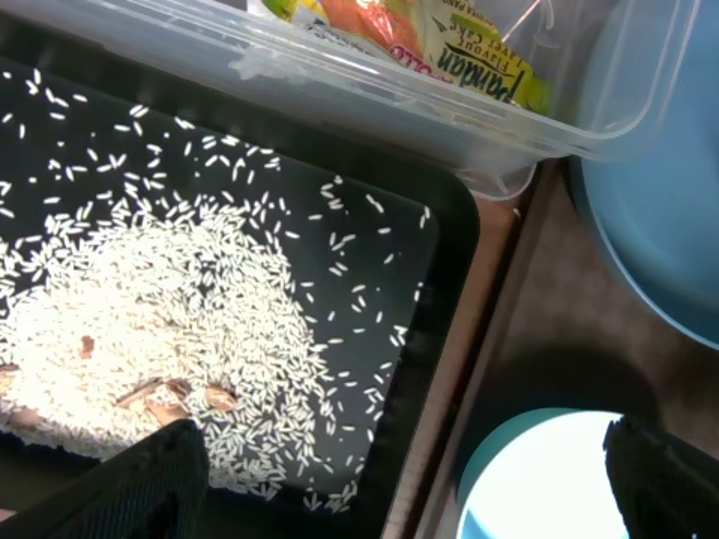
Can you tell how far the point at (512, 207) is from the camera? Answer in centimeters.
25.2 cm.
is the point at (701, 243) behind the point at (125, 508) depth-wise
Yes.
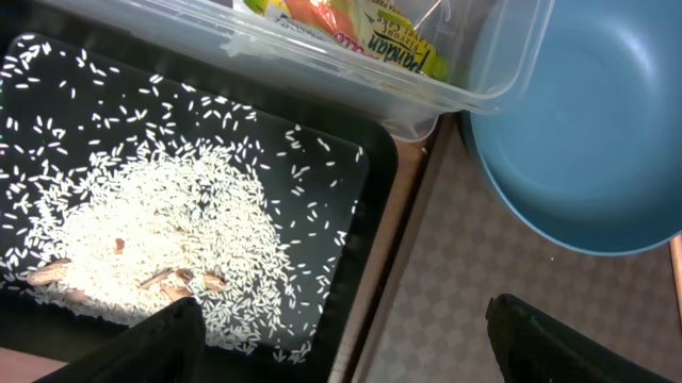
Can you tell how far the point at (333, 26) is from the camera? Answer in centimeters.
21.0 cm.
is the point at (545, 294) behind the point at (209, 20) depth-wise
Yes.
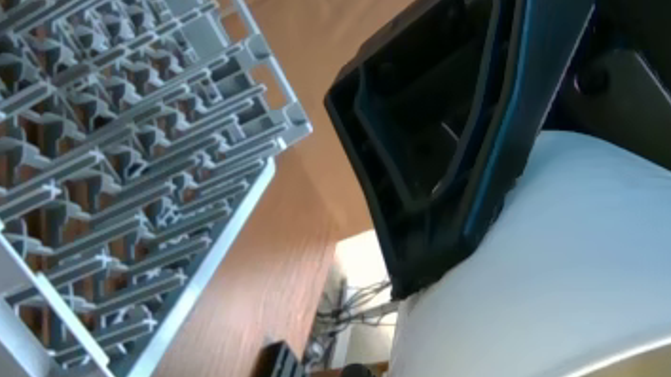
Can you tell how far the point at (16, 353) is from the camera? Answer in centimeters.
36.2 cm.
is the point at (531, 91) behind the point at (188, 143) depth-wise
No.
